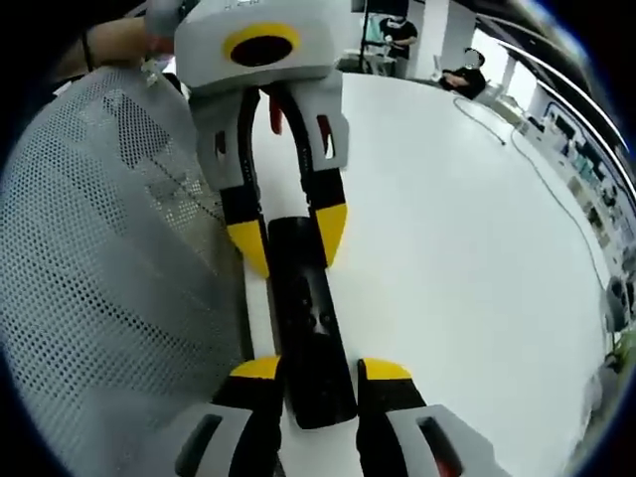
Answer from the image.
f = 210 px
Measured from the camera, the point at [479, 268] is 7 inches away.
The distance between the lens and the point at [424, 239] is 7 inches.
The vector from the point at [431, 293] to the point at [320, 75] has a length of 7 inches.
